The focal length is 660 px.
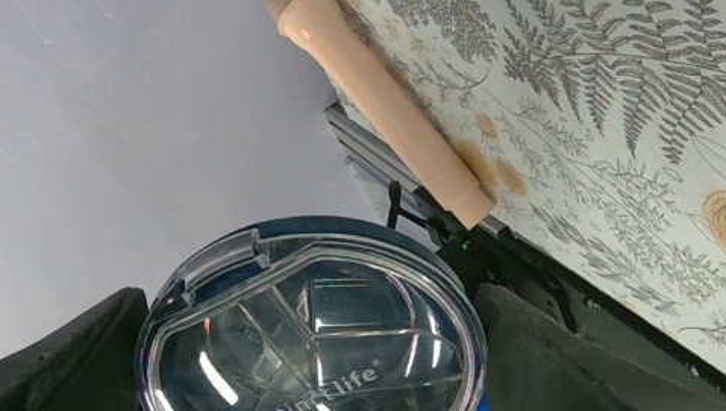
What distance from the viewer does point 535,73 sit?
317mm

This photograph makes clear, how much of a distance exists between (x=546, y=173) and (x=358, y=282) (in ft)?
0.864

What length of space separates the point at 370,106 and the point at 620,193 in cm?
21.4

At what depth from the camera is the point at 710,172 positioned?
253 millimetres

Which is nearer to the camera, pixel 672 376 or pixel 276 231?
pixel 276 231

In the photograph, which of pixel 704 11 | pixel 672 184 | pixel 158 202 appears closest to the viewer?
pixel 704 11

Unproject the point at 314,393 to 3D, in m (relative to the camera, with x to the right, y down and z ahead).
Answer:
(-0.010, 0.039, 0.135)

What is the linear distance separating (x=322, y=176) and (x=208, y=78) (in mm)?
192

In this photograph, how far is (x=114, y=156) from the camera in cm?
68.8

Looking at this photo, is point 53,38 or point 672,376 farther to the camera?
point 53,38

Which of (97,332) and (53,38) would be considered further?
(53,38)

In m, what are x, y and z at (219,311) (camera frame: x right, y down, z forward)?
(-0.029, 0.021, 0.130)

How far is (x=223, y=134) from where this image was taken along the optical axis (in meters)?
0.733

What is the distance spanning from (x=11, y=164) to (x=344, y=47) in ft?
1.272

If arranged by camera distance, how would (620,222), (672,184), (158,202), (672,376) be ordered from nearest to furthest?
(672,184) → (620,222) → (672,376) → (158,202)

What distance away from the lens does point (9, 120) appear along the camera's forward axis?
0.626 meters

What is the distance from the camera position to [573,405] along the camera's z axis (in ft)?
0.298

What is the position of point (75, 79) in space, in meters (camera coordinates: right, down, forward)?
(-0.289, -0.126, 0.639)

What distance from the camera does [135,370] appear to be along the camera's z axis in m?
0.125

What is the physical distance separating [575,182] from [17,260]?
59.3cm

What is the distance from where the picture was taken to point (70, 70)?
2.079ft

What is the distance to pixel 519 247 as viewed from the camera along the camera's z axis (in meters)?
0.480
